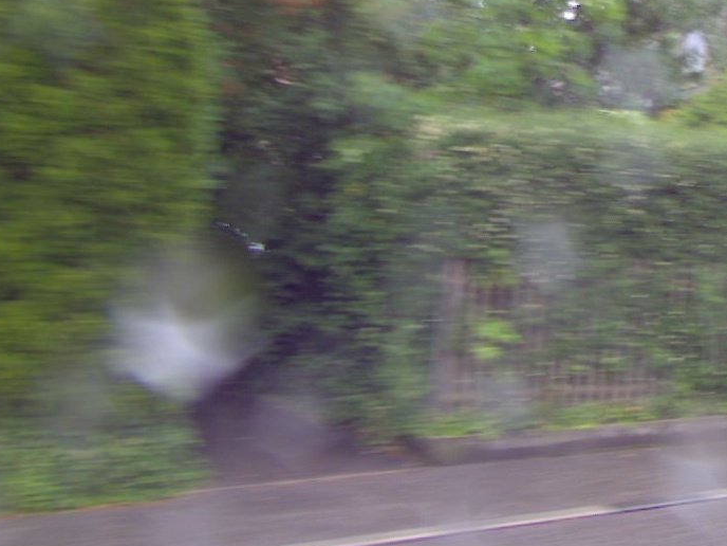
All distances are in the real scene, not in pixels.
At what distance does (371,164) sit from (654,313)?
102 inches

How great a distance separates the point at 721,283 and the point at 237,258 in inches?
225

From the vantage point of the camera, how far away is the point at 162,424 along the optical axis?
666 centimetres

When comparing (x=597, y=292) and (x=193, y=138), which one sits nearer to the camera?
(x=193, y=138)

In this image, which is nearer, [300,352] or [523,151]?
[523,151]

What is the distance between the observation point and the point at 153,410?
657 cm

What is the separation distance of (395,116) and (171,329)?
8.01 ft

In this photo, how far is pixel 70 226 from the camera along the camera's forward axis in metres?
6.40

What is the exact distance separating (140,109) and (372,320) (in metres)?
2.68

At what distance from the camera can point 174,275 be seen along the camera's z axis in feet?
22.1

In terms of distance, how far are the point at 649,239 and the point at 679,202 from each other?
1.32 feet

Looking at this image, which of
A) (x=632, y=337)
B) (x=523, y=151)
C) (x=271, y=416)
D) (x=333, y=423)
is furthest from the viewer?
(x=271, y=416)

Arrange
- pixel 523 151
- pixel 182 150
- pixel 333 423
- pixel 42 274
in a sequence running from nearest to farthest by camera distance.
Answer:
pixel 42 274, pixel 182 150, pixel 523 151, pixel 333 423

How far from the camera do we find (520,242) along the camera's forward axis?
7572mm

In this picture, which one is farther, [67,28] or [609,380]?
[609,380]

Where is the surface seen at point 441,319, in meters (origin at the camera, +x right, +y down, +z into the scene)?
(0.56, 0.31, 7.33)

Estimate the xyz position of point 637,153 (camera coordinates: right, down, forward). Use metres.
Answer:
(2.13, -0.88, 7.84)

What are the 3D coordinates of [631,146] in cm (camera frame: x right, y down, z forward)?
(206, -93, 778)

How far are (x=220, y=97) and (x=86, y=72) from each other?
2.61 meters

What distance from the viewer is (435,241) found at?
24.1 feet

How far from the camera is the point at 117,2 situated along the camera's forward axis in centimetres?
645

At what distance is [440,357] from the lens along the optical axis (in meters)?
7.40

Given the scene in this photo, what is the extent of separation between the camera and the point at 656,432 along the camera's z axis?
7916 mm
